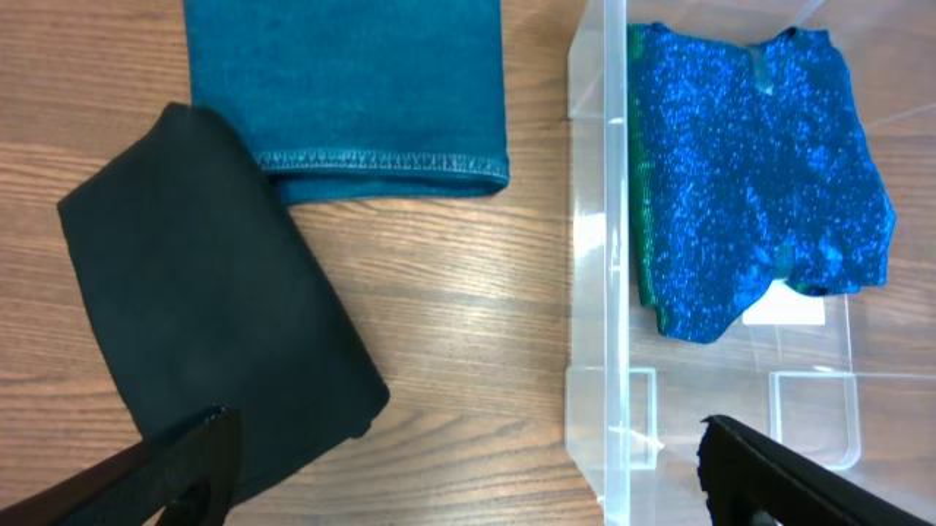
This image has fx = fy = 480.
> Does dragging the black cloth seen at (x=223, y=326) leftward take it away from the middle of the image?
yes
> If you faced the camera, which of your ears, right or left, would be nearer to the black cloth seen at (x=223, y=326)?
right
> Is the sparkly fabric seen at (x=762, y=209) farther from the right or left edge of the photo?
left
